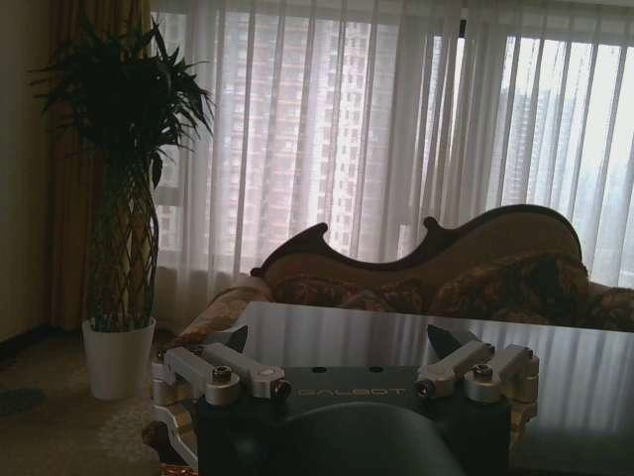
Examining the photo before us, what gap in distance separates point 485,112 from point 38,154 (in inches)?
108.24

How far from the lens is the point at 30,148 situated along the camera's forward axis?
220.0 cm

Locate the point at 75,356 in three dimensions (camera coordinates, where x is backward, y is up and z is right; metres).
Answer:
(-2.219, -0.654, -1.378)

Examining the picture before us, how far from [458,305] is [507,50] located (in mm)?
1798

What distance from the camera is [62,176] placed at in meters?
2.32

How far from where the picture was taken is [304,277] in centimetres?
177.8

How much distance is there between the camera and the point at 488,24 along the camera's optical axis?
2.46m

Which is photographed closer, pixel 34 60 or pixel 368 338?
pixel 368 338

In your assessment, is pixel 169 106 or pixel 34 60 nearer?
pixel 169 106

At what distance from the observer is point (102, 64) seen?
1.62m

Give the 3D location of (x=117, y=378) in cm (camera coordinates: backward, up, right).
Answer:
(-180.1, -63.2, -92.4)

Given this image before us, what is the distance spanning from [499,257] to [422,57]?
4.590 feet

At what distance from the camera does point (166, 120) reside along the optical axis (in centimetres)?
189.9

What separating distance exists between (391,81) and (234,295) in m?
1.71

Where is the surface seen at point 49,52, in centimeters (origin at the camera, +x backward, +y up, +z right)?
(-225.5, 110.2, -155.2)

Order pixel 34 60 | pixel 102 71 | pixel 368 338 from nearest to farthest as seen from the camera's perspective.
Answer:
1. pixel 368 338
2. pixel 102 71
3. pixel 34 60

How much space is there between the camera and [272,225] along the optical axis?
2.54m

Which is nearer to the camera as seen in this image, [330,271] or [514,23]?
[330,271]

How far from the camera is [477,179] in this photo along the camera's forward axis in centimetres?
255.1

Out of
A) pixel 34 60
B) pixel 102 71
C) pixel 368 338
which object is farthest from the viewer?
pixel 34 60

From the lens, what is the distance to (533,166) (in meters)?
2.54

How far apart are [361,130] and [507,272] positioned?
1.27 meters

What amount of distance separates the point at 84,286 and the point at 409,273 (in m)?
1.96
